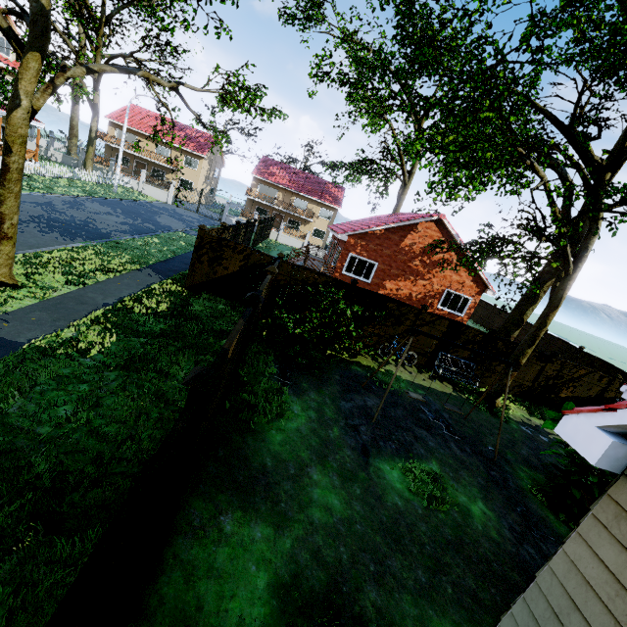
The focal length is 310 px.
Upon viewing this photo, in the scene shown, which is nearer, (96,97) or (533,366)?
(533,366)

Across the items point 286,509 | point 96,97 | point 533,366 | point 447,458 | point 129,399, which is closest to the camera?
point 286,509

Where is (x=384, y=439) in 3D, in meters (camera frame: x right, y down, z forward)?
(1.70, 3.02, 7.52)

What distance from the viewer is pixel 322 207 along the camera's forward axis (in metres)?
46.0

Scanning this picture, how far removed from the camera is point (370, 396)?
9258 mm

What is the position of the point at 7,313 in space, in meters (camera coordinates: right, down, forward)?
(-6.97, -0.01, 7.14)

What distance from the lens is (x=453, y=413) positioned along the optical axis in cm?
1022

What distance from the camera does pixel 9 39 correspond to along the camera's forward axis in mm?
6656

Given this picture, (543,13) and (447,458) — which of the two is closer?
(543,13)

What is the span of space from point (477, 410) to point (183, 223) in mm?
25694

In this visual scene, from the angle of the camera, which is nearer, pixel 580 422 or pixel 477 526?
pixel 580 422

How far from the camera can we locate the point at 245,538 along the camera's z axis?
4.16 meters

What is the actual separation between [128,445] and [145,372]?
6.74 feet

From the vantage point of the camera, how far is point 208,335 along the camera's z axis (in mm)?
9289

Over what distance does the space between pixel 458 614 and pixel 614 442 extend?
3.45m

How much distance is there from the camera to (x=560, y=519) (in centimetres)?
706

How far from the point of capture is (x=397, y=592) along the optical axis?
4.28 m

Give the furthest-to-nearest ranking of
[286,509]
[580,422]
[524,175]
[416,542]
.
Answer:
[524,175] > [416,542] > [286,509] > [580,422]

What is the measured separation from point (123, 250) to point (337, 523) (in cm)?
1439

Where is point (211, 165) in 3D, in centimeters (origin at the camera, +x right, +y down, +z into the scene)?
(-1554, -2253, 4759)

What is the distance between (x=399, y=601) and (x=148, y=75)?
1305 centimetres

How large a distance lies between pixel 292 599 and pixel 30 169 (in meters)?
32.8

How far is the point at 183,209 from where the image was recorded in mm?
35844
